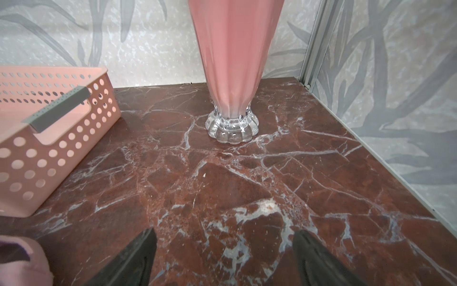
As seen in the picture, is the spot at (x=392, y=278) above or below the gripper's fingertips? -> below
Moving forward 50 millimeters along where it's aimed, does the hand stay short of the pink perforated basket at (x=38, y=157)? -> yes
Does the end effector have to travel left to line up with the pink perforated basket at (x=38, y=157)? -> yes
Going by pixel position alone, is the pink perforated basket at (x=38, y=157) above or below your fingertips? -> above
